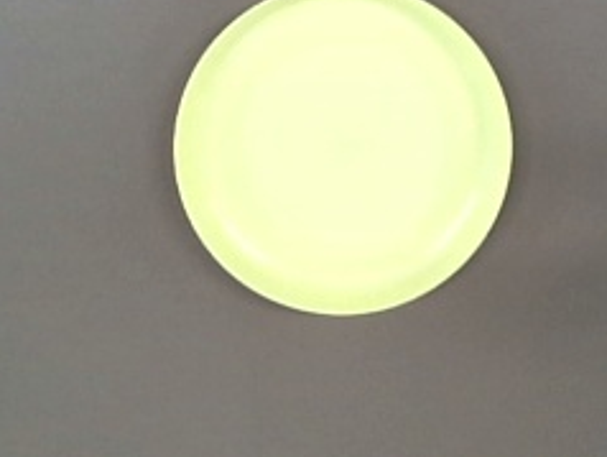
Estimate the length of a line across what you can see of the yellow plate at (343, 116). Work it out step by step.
Real size ≈ 18.5 cm
Edges: (174, 148), (511, 148)
Size in the image = 511 - 174 = 337 px
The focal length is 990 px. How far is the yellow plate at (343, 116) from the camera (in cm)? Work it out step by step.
Depth = focal length × real size / size in the image = 990 × 18.5 / 337 = 54.3 cm
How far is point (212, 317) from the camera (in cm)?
56.6
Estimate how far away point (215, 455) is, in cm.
57.6
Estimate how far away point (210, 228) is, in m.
0.548
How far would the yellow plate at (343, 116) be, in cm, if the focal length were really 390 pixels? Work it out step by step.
Depth = focal length × real size / size in the image = 390 × 18.5 / 337 = 21.4 cm
